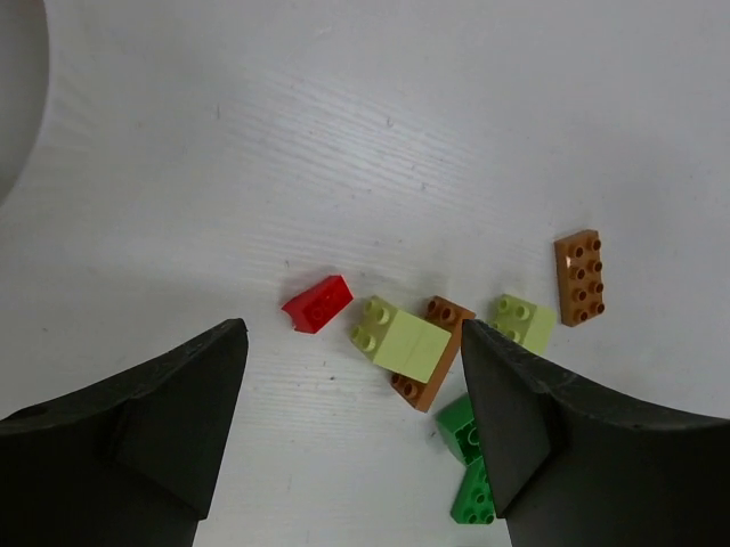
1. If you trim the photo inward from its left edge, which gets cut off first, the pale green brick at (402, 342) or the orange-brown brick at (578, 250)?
The pale green brick
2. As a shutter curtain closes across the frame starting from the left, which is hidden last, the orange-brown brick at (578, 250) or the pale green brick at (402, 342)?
The orange-brown brick
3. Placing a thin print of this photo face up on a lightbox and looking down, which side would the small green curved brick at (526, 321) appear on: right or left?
Right
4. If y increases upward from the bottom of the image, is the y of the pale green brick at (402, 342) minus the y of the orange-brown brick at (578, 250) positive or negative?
Negative
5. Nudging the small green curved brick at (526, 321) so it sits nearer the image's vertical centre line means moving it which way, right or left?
Left
